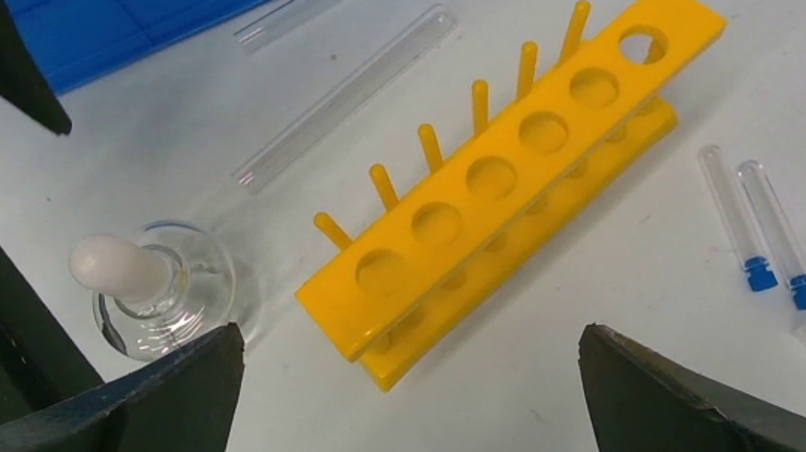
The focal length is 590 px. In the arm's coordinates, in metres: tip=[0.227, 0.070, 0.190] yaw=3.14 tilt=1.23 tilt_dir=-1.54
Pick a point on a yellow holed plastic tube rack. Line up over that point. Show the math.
Yellow holed plastic tube rack: at (448, 241)
Spot straight below the gripper: (448, 411)
Gap right in the picture ≈ 0.007 m
Gap up in the picture ≈ 0.064 m
Picture right, in the arm's axes = (cos(yaw), sin(yaw)) = (cos(3.14), sin(3.14)) = (-1.000, 0.002)
Picture up, in the arm's axes = (-sin(yaw), cos(yaw)) = (-0.002, -1.000)
Move = gap right * picture right + gap up * picture up = 0.007 * (-1.000, 0.002) + 0.064 * (-0.002, -1.000) = (-0.007, -0.064) m
New position = tip + move = (0.227, 0.070) + (-0.007, -0.064) = (0.220, 0.006) m
Length of the move = sqrt((-0.007)^2 + (-0.064)^2) = 0.064 m
Lined up to begin with (within 0.02 m)? 0.064 >= 0.02, so no
